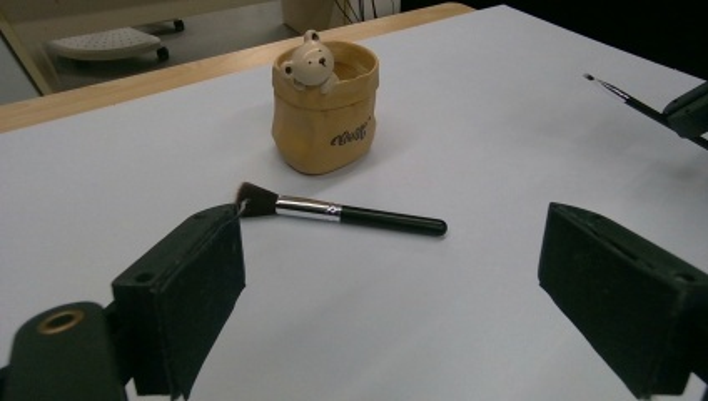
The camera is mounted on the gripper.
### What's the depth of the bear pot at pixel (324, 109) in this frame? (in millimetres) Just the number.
250

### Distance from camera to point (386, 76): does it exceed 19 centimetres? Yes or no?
yes

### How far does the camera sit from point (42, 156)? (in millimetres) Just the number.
296

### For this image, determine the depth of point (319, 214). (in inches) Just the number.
10.0

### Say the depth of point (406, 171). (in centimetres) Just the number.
30.0

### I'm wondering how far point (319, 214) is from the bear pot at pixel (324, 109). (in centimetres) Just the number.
7.3

